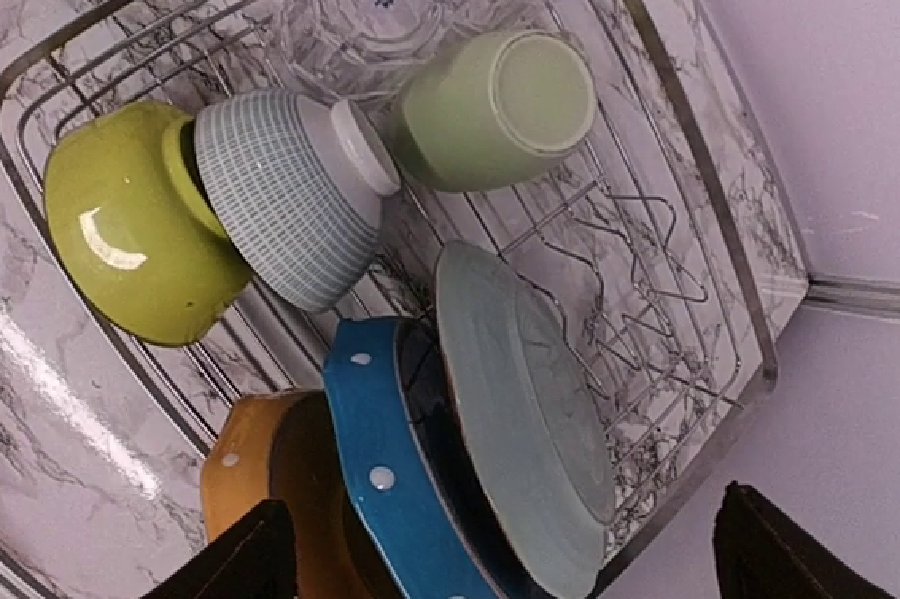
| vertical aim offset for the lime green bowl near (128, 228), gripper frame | Up 2.3 centimeters |
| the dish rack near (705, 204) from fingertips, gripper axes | Right 19.0 centimeters; down 8.3 centimeters; forward 38.5 centimeters |
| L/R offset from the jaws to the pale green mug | Left 0.3 centimeters |
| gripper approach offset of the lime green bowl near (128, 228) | 9.0 centimeters |
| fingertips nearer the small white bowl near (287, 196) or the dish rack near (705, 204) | The small white bowl |
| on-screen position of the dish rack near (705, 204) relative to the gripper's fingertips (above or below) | Above |
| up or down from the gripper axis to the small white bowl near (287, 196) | Up |
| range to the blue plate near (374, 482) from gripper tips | 8.7 centimeters |
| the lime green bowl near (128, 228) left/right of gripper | Left |
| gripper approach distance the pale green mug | 16.1 centimeters |
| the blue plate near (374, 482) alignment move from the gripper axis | Left 4.2 centimeters; down 5.3 centimeters |
